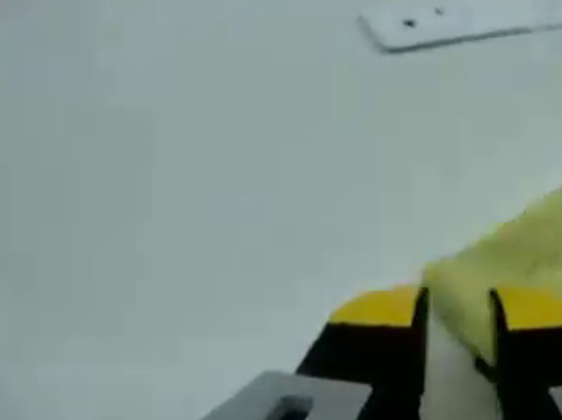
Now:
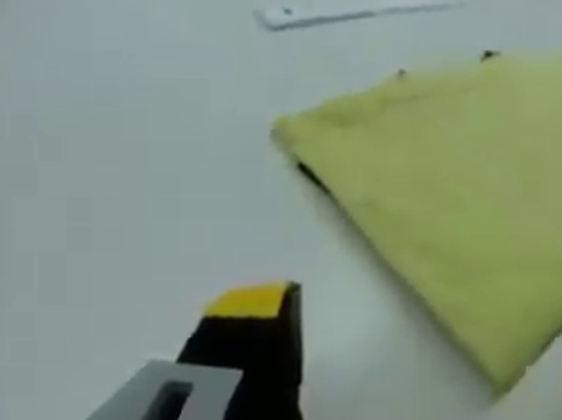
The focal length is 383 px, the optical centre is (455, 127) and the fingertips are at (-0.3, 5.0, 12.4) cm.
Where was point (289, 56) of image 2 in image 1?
[407, 80]
